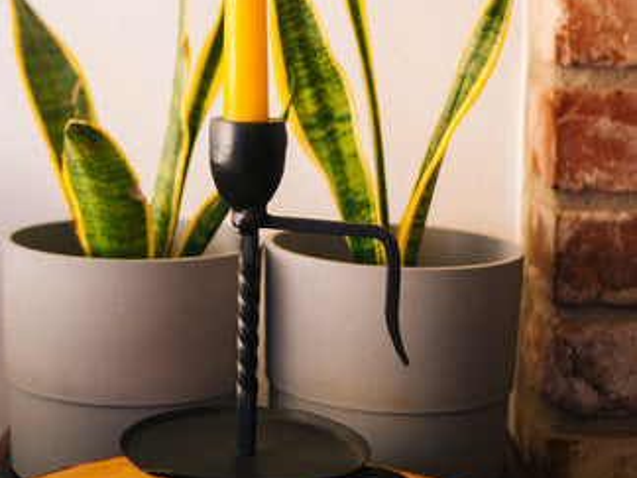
Question: From this photo, how wide is the round plant pot at x=435, y=339, in millimeters?
Answer: 137 millimetres

Question: Work out how far the candle holder base plate is from the camera's viewpoint. I need it in millimeters.
Answer: 632 millimetres

Question: Say the depth of the round plant pot at x=435, y=339. I need it in millimeters.
Answer: 810 millimetres

